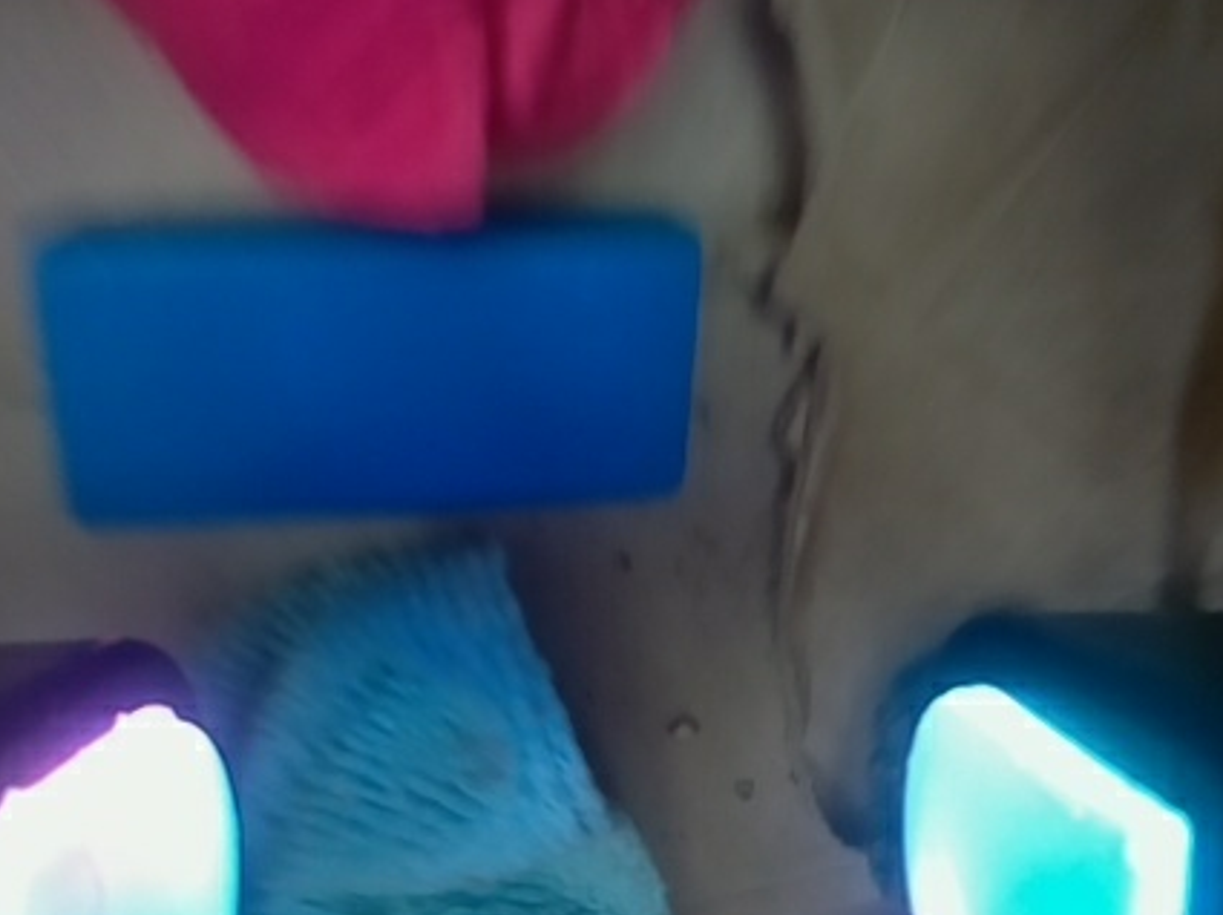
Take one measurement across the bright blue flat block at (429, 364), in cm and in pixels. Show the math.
True size ~ 6.1 cm
Endpoints: (47, 376), (694, 356)
Apparent size = sqrt((694 - 47)**2 + (376 - 356)**2) = 647 px
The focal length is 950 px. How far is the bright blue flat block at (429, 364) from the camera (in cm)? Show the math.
Distance = focal length * true size / apparent size = 950 * 6.1 / 647 = 9.0 cm
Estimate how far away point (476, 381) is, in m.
0.092
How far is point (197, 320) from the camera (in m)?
0.087
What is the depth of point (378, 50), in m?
0.066
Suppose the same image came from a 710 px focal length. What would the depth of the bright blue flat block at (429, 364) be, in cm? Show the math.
Distance = focal length * true size / apparent size = 710 * 6.1 / 647 = 6.7 cm
